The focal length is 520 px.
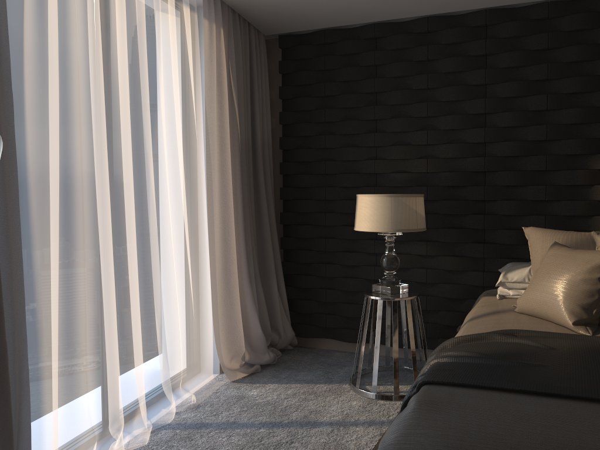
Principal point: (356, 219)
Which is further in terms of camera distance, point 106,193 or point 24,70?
point 106,193

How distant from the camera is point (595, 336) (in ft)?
6.99

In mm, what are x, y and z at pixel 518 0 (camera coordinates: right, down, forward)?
(1057, -1431, 3368)

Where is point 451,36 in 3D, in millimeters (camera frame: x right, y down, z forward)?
(660, -1277, 3581)

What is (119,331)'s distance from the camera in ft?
8.03

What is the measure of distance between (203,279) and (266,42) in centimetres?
208

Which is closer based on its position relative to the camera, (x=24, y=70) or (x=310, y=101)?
(x=24, y=70)

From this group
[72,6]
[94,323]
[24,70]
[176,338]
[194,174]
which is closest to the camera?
[24,70]

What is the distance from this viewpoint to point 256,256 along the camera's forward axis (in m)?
3.78

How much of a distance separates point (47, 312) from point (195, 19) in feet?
6.36

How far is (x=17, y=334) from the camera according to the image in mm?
1746

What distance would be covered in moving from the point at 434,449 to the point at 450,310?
2205mm

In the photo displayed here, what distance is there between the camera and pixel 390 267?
3.27 meters

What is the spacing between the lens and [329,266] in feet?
13.1

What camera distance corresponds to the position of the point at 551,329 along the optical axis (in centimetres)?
237

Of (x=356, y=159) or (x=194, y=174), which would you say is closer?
(x=194, y=174)

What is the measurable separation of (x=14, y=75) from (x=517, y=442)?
6.79 ft

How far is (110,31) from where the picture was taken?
2.31 meters

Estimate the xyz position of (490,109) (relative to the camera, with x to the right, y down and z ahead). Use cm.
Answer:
(91, -75, 352)

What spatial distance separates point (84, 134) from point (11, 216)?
570mm

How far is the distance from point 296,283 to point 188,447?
173cm

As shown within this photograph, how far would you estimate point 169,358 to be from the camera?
2.88 meters

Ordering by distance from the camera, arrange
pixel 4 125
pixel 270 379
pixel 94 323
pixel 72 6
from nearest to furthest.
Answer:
pixel 4 125 < pixel 72 6 < pixel 94 323 < pixel 270 379
